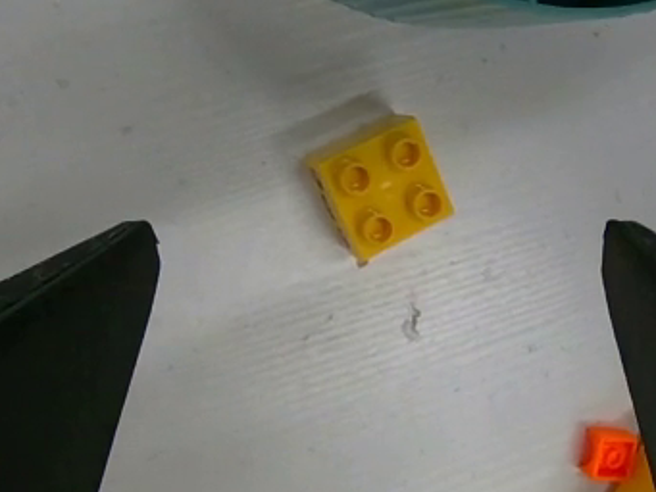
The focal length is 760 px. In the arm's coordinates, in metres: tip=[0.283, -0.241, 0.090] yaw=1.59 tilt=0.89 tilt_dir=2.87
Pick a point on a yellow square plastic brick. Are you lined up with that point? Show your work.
Yellow square plastic brick: at (379, 179)
Going straight down, the gripper lands at: (296, 199)
Gap right in the image ~ 0.019 m
Gap up in the image ~ 0.007 m
Image right, in the arm's axes = (cos(yaw), sin(yaw)) = (cos(1.59), sin(1.59)) = (-0.019, 1.000)
Image up, in the arm's axes = (-sin(yaw), cos(yaw)) = (-1.000, -0.019)
Move = gap right * image right + gap up * image up = 0.019 * (-0.019, 1.000) + 0.007 * (-1.000, -0.019) = (-0.007, 0.019) m
Goal = tip + move = (0.283, -0.241) + (-0.007, 0.019) = (0.276, -0.222) m
Distance to move = sqrt((-0.007)**2 + 0.019**2) = 0.02025 m
Lined up (within 0.02 m)? 0.02025 >= 0.02, so no
